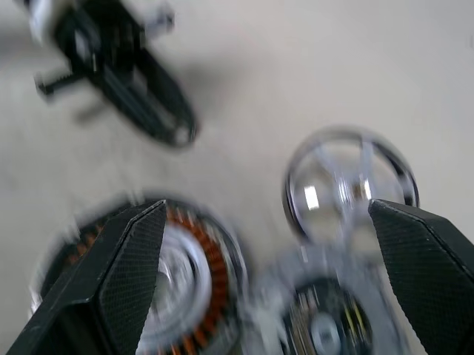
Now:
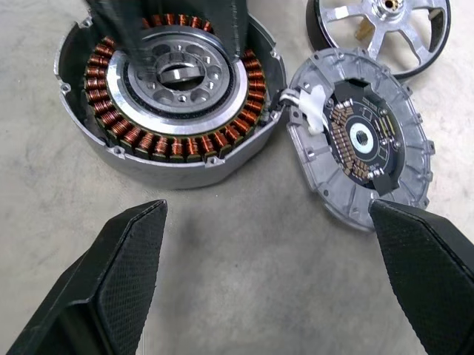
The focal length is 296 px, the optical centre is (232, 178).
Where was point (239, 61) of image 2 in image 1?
[205, 265]
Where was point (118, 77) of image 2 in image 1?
hidden
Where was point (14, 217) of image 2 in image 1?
out of view
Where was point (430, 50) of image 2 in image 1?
hidden
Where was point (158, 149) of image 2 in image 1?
out of view
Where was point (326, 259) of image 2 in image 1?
out of view
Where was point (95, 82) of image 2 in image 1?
hidden
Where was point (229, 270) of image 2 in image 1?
out of view
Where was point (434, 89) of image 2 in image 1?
hidden
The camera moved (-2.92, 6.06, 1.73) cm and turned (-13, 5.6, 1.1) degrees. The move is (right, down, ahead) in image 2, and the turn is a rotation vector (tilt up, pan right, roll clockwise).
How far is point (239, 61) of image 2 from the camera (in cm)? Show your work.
Match in image 1: (205, 265)
Lens distortion: small
Corrected for the turn = (205, 265) rotated by (13, -5.6, -1.1) degrees = (178, 197)
Parallax in y = 197 - 61 = 136 px
Pixels from centre = 197 - 178 = 19 px
Depth = (focal length · move down - pixels from centre · move ahead) / parallax = (296 · 6.06 - 19 · 1.73) / 136 = (1793.76 - 32.87) / 136 = 1760.89 / 136 = 12.9 cm
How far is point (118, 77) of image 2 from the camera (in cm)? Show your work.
Match in image 1: hidden, so can't triangulate
Depth by eye ≈ 11.4 cm
